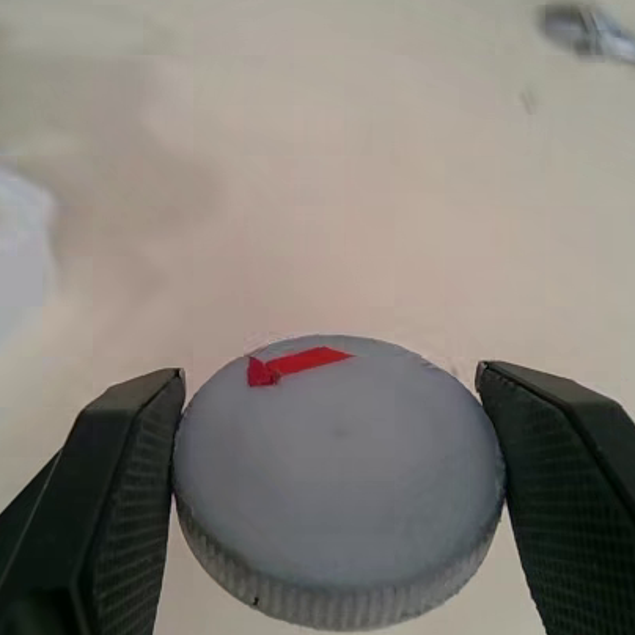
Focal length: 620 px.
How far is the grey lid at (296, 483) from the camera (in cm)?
8.8
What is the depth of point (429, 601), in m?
0.076
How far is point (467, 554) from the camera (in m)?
0.078
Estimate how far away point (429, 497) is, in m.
0.083
